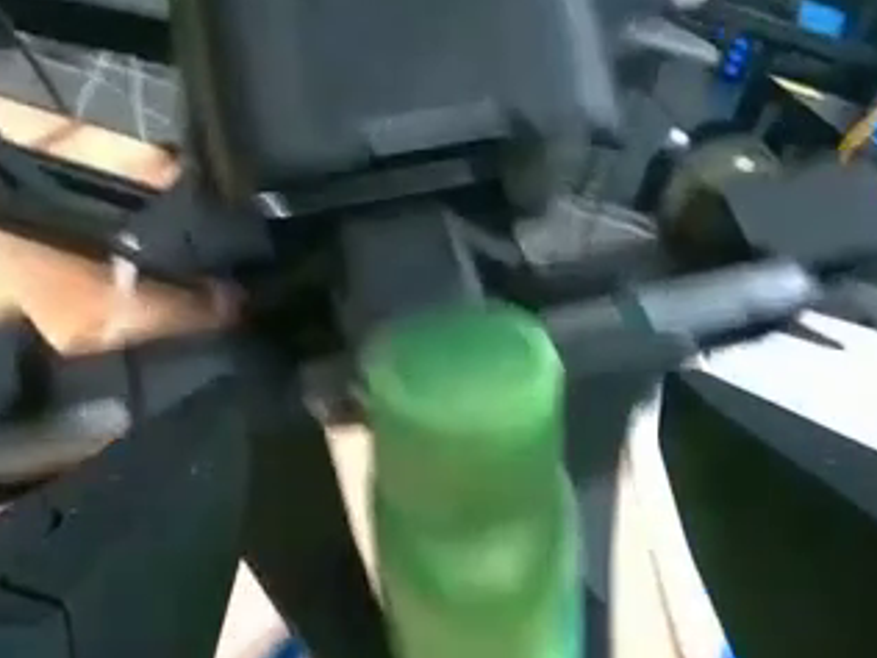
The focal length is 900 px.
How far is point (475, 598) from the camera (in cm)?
10.0
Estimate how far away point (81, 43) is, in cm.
78.4
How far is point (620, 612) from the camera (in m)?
0.355
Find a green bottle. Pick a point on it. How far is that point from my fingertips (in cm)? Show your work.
Where the fingertips would meet: at (474, 404), depth ≈ 10.9 cm
Green bottle: at (464, 378), depth ≈ 9.7 cm
Ahead = object depth − fingertip depth = 9.7 − 10.9 = -1.2 cm
Right of the fingertips ≈ -0.2 cm
Down from the fingertips ≈ -0.5 cm
Total distance = √(ahead² + right² + down²) = √((-1.2)² + (-0.2)² + (-0.5)²) = 1.3 cm
